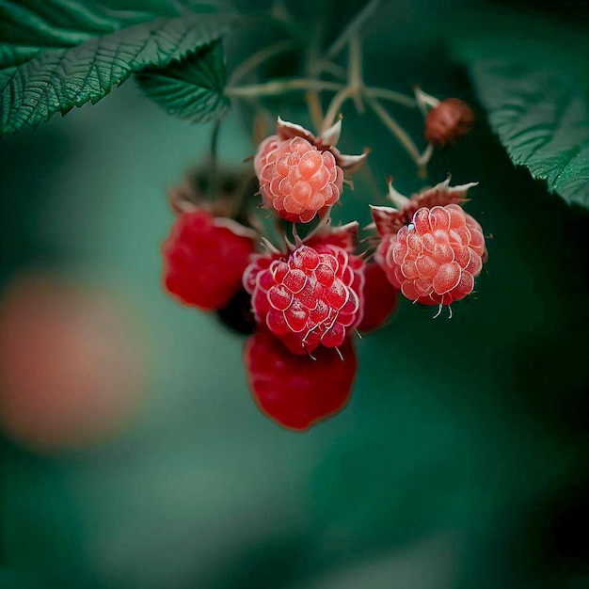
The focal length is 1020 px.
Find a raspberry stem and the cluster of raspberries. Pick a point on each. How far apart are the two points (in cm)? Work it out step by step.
Raspberry stem: at (400, 135), depth ~ 16.1 cm
Cluster of raspberries: at (318, 271), depth ~ 14.4 cm
Gap across the image ~ 2.6 cm
Depth gap = 16.1 - 14.4 = 1.7 cm
Distance = sqrt(gap across the image**2 + depth gap**2) = sqrt(2.6**2 + 1.7**2) = 3.1 cm
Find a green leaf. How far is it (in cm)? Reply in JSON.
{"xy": [190, 85], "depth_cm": 15.9}
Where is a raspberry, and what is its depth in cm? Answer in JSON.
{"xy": [308, 295], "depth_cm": 14.3}
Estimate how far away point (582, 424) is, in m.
0.218
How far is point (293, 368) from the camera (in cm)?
15.8
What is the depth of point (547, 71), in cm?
17.6
